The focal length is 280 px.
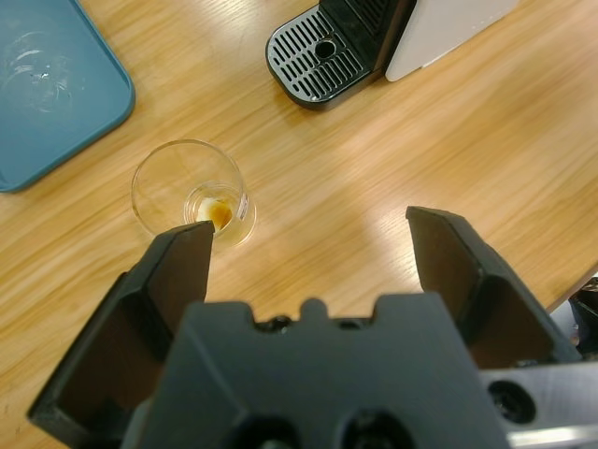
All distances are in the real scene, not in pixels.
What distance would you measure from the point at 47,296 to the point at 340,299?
0.267m

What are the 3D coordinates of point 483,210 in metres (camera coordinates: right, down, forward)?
(0.175, -0.032, 0.272)

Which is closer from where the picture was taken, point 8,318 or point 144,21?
point 8,318

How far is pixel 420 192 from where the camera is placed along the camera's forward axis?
0.271m

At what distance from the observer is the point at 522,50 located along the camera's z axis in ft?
0.950

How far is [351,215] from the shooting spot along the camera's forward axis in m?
0.266

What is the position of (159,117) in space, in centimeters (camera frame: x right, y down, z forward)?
(-14.0, -12.0, 26.5)

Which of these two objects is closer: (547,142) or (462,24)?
(462,24)

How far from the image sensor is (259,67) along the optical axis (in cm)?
27.4

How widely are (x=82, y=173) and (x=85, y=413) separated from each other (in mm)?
278

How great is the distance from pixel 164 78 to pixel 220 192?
0.127m

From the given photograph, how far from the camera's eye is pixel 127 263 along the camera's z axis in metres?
0.253

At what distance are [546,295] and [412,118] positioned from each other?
0.711ft

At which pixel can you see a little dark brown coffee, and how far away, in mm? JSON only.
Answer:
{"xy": [218, 212], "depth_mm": 259}

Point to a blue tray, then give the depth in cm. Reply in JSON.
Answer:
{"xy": [48, 85], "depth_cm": 26.2}

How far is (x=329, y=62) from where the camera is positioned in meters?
0.253

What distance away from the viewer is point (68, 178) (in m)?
0.257

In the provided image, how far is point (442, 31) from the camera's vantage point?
0.235m

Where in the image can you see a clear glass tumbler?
[192, 192]
